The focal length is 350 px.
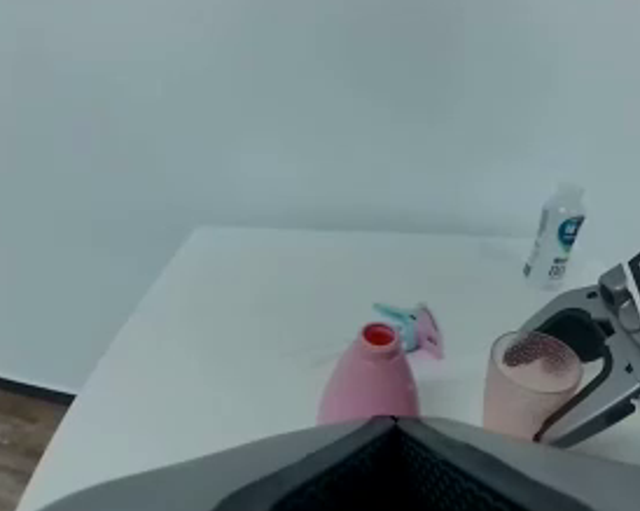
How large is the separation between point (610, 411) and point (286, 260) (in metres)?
0.482

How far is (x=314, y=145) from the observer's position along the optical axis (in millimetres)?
636

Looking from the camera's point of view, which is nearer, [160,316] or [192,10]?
[160,316]

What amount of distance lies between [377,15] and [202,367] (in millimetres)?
585

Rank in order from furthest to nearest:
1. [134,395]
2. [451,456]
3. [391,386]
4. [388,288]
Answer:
[388,288] > [134,395] > [391,386] > [451,456]

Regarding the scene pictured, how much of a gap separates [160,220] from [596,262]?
3.013 feet

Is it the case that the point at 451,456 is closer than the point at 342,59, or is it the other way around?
the point at 451,456

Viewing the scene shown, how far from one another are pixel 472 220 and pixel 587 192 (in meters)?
0.271

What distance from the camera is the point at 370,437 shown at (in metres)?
0.091

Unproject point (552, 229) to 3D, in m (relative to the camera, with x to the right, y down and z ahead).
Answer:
(0.346, -0.039, 0.452)

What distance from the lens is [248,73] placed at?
0.585 m

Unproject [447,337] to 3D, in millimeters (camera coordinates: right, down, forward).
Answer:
(158, 105, 415)

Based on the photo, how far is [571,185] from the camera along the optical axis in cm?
43.6

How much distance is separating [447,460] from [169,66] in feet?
2.354

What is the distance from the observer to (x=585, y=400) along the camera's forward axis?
0.672 feet

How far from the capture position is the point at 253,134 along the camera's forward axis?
636mm

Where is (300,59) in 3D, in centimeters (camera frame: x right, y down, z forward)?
(-4.4, -33.7, 56.5)

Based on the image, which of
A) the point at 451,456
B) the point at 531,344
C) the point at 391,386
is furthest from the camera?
the point at 531,344

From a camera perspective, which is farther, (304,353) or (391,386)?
(304,353)

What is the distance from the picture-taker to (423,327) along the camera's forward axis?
0.419 meters

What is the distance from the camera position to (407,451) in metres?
0.093

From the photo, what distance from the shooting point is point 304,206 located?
0.694m

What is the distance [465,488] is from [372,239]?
0.587 metres
